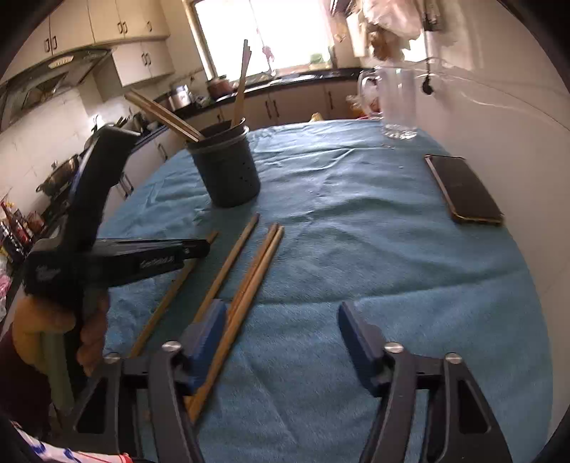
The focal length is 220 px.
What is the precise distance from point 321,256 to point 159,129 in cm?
155.6

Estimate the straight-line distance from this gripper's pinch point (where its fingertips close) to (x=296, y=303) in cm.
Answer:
4.0

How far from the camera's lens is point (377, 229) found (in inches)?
7.89

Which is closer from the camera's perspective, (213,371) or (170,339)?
(213,371)

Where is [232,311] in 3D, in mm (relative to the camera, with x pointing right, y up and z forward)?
(-39, -52, 167)

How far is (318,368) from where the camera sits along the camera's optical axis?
0.126 metres

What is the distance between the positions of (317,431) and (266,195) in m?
0.265

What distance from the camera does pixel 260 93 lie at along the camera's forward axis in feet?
3.903

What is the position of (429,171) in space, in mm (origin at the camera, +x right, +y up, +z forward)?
(217, 109, 253)

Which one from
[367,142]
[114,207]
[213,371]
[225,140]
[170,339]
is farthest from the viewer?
[114,207]

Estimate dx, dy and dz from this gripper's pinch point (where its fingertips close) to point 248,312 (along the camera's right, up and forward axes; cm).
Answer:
(-2.7, -1.7, 4.0)

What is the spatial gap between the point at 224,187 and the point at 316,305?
18.5 centimetres

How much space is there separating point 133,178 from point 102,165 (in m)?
1.261

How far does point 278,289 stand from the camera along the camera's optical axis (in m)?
0.180

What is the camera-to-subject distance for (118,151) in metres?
0.096

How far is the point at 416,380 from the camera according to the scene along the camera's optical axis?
0.053 meters

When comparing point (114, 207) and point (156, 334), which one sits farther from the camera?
point (114, 207)

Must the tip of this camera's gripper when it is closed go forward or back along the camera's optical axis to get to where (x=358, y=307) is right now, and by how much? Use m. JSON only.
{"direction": "forward", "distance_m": 0.022}

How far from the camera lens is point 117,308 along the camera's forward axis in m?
0.199

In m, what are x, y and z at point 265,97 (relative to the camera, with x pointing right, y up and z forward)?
(-0.101, 0.987, 1.205)

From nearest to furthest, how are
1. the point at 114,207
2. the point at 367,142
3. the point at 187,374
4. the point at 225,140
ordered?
the point at 187,374 → the point at 225,140 → the point at 367,142 → the point at 114,207

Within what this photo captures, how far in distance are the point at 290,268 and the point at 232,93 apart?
6.491 ft

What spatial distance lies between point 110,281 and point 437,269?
239 mm

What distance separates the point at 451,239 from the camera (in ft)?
0.549

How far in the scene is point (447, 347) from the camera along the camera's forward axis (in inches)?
4.15

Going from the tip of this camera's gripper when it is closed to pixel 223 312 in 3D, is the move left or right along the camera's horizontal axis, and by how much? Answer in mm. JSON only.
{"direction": "left", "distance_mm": 31}

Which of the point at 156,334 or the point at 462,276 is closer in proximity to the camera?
the point at 462,276
